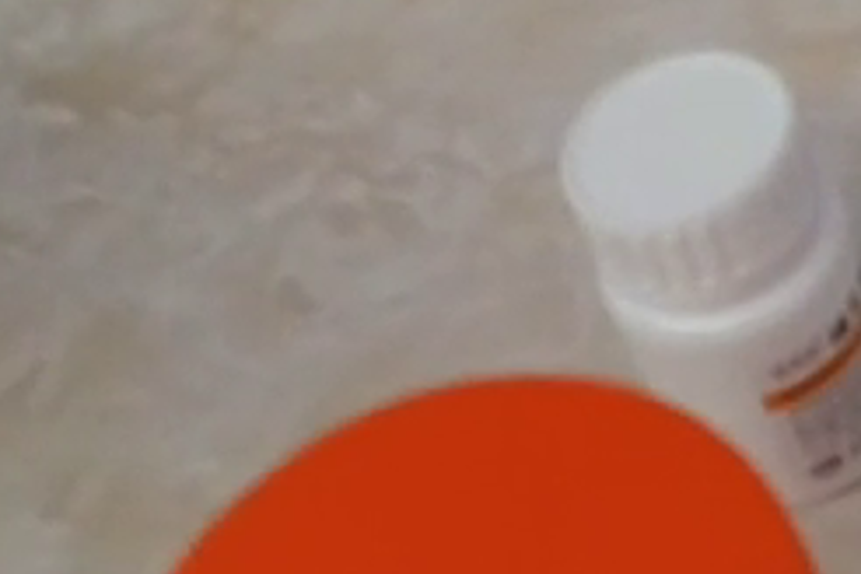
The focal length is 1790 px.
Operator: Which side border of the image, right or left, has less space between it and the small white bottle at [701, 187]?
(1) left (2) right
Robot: 2
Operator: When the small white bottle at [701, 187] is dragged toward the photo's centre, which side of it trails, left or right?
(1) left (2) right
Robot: 2
